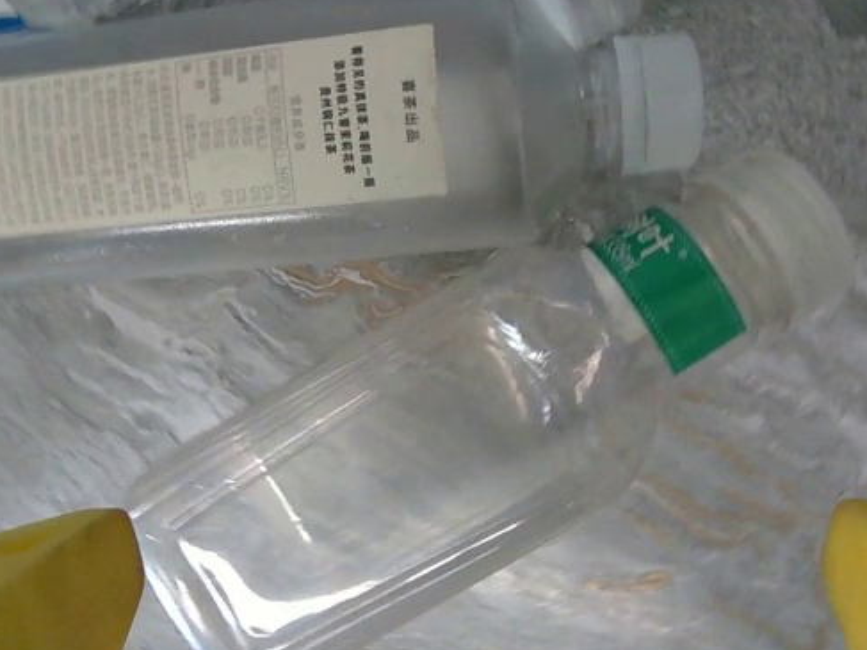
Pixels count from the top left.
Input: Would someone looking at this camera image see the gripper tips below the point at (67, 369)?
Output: yes
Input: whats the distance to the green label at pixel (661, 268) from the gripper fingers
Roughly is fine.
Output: 8 cm
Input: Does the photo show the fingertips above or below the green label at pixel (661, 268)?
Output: below
